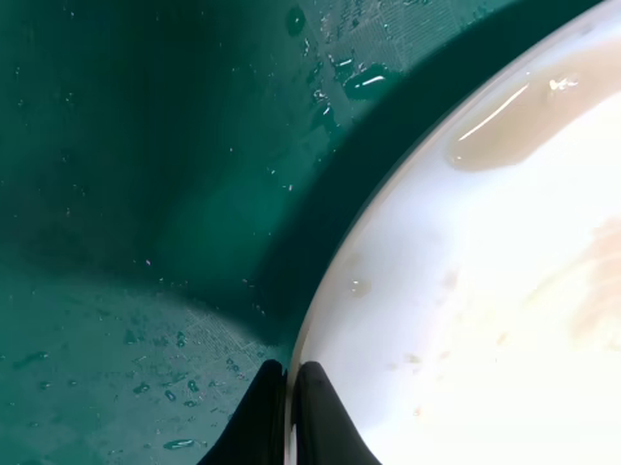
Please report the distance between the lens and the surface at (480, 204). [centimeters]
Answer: Seen from the camera, the surface at (480, 204) lies at a depth of 9.8 cm.
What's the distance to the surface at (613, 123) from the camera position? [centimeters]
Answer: The surface at (613, 123) sits 9.7 cm from the camera.
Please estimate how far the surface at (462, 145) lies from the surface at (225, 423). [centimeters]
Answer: The segment joining the surface at (462, 145) and the surface at (225, 423) has a length of 9.2 cm.
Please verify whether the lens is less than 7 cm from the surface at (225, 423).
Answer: No
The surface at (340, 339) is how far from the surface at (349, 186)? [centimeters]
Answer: The Euclidean distance from the surface at (349, 186) to the surface at (340, 339) measures 4.0 cm.
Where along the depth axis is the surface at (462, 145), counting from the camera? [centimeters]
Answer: The surface at (462, 145) sits 9.2 cm from the camera.
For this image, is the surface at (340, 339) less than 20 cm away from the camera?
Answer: Yes
